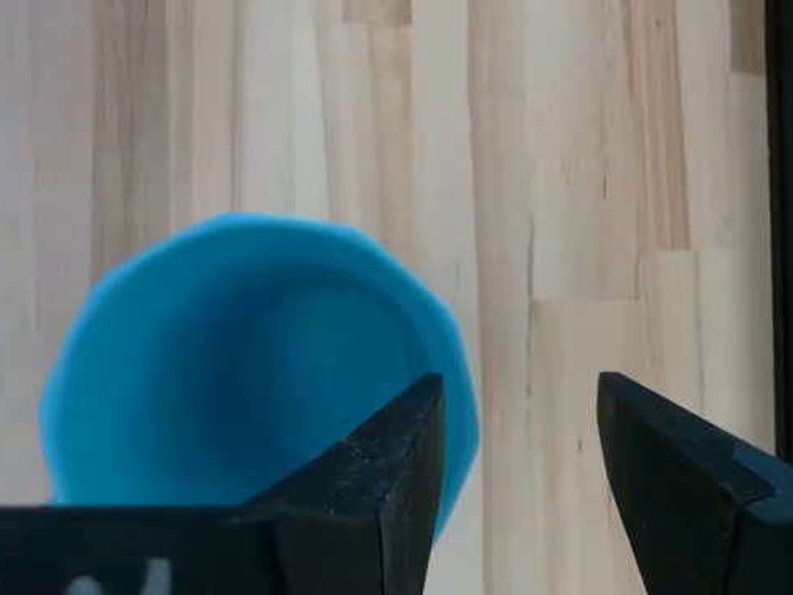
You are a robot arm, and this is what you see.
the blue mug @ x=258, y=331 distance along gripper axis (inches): 3.2
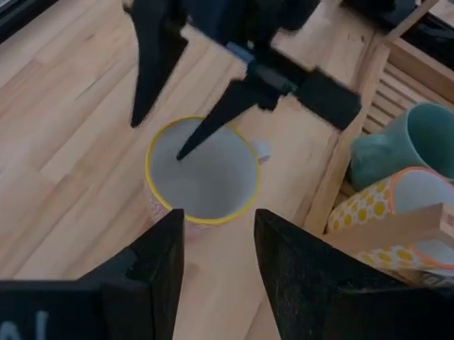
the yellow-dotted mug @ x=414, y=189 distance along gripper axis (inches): 6.1
